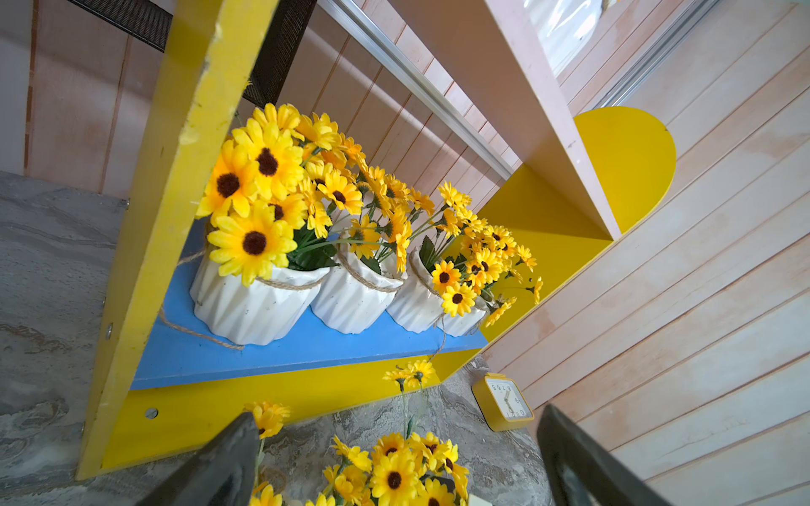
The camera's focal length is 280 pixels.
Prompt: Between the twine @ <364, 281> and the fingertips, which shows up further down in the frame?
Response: the fingertips

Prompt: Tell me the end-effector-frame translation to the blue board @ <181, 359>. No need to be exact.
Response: 15 cm left, 6 cm down, 8 cm forward

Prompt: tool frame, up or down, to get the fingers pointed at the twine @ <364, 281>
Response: down

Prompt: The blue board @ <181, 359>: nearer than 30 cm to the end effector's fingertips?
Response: yep

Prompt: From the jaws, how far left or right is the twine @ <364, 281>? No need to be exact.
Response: 3 cm left

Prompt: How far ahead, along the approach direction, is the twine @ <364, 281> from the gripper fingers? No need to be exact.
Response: 17 cm

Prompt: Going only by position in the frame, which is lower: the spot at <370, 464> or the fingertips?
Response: the spot at <370, 464>

